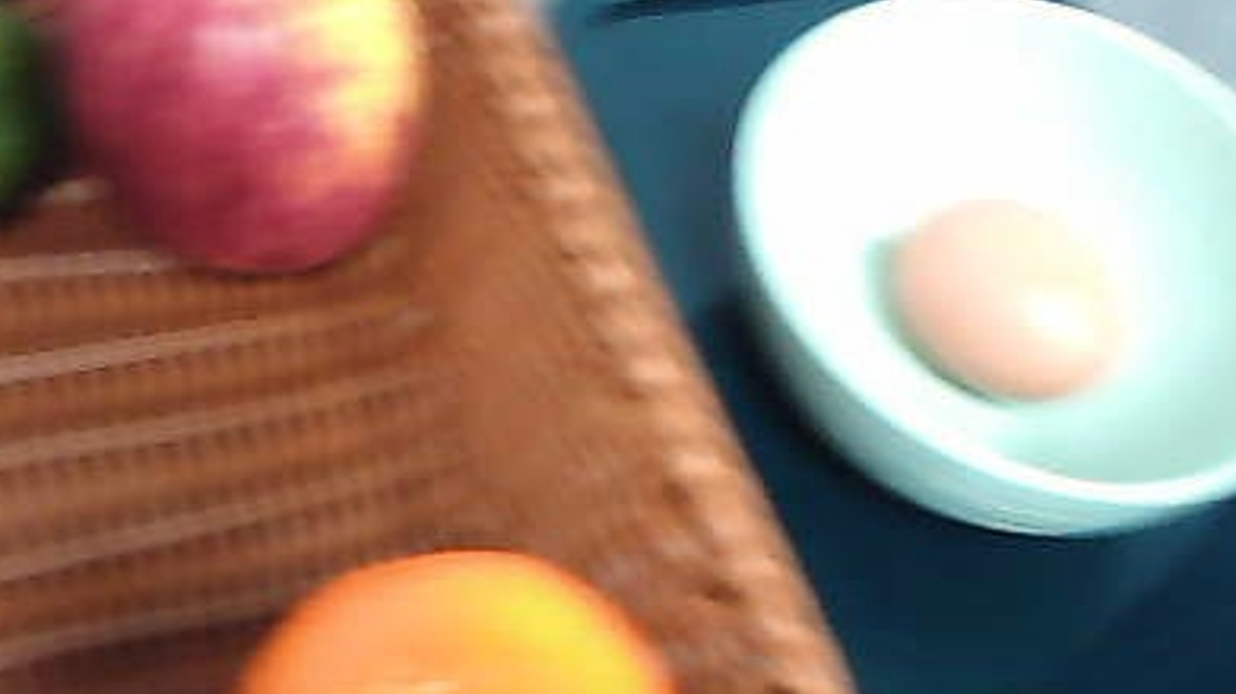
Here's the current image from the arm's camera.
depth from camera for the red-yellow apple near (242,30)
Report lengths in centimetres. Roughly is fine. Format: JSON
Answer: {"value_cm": 27}
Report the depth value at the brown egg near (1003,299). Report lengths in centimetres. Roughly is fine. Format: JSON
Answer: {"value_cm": 35}
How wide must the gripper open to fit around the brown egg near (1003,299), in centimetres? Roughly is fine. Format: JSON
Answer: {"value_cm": 5}
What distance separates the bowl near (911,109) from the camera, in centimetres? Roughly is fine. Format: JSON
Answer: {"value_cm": 36}
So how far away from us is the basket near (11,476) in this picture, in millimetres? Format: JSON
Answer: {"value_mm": 293}
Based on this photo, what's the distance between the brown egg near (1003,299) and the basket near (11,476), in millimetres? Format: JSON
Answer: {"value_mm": 226}
